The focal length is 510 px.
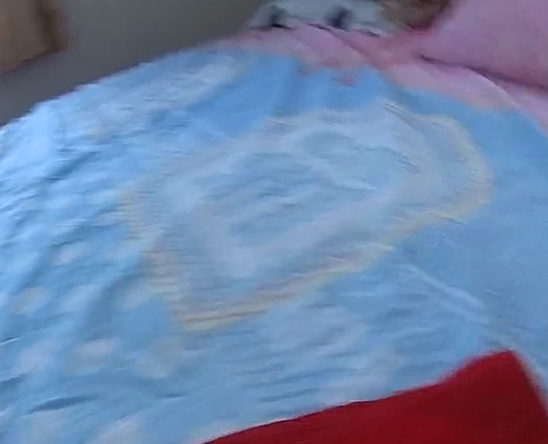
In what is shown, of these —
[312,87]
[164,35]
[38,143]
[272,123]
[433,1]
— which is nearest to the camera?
[272,123]

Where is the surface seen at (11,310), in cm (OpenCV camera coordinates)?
(-21.6, 5.6, 36.9)

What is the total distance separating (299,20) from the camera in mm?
1195

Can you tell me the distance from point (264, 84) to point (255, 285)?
0.486 metres

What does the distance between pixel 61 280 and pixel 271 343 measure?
20.6cm

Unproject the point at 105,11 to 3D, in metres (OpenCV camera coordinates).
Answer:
(-0.702, -0.851, 1.824)

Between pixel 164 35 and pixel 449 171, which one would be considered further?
pixel 164 35

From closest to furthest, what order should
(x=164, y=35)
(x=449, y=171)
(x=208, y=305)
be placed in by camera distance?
(x=208, y=305)
(x=449, y=171)
(x=164, y=35)

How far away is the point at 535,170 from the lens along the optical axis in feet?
1.265

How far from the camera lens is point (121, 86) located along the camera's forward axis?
1.047 m

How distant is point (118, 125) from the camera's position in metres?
0.744

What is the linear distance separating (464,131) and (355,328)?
288 mm

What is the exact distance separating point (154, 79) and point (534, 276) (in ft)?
2.937

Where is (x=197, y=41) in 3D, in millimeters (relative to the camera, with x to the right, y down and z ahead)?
(-350, -757, 2027)

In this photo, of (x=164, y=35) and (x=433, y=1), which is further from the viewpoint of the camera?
(x=164, y=35)

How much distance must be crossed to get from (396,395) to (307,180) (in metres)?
0.242

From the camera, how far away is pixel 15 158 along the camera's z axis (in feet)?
2.669

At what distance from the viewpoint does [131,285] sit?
1.144ft

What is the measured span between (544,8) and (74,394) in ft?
2.158

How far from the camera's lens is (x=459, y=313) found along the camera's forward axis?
26.1 cm

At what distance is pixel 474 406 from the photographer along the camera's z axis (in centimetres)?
19.6

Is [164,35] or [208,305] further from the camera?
[164,35]

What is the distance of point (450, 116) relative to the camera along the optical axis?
508 millimetres
